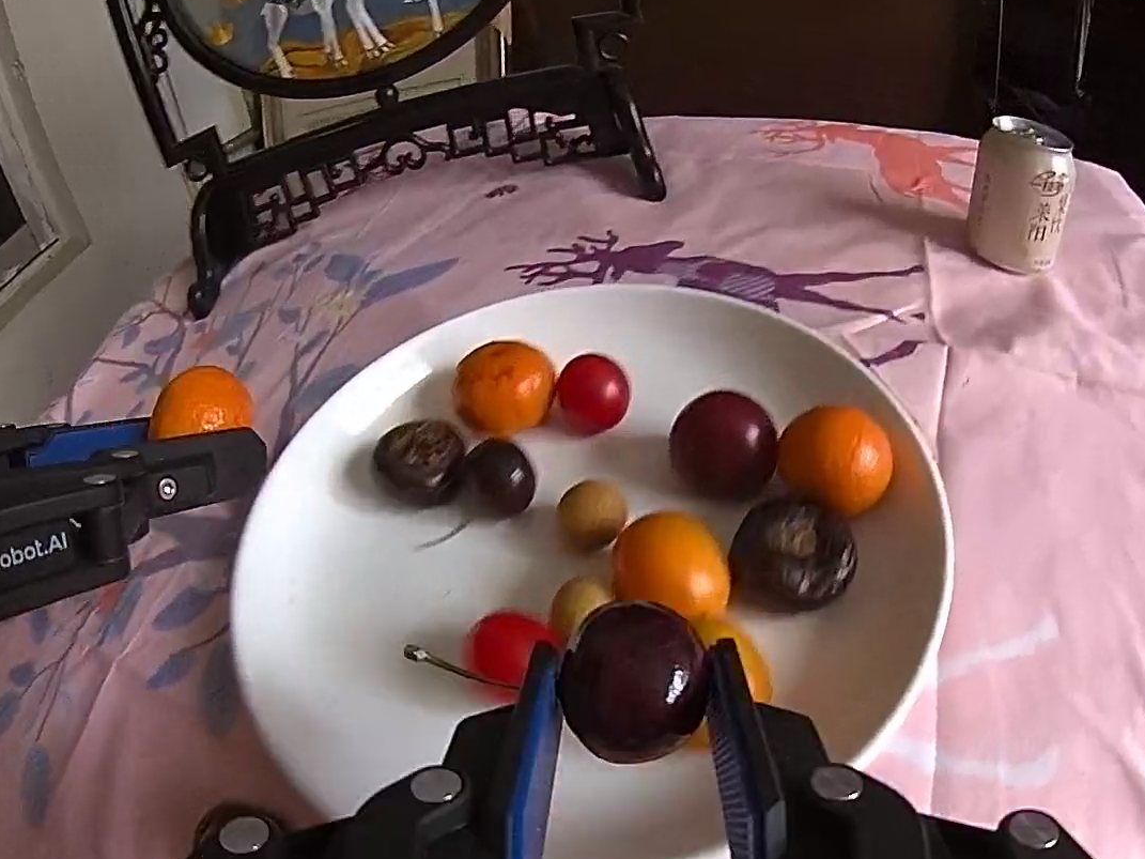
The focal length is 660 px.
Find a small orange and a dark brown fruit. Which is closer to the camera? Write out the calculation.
Small orange: pixel (835, 455), depth ≈ 21.3 cm
Dark brown fruit: pixel (633, 676), depth ≈ 11.4 cm
Depths: 11.4 < 21.3
Closer: dark brown fruit
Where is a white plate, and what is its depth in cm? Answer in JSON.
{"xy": [336, 585], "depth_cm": 23.6}
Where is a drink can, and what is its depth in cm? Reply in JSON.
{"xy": [1024, 169], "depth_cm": 30.1}
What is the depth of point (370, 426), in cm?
27.7
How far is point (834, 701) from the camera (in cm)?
18.1
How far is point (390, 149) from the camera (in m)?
0.456
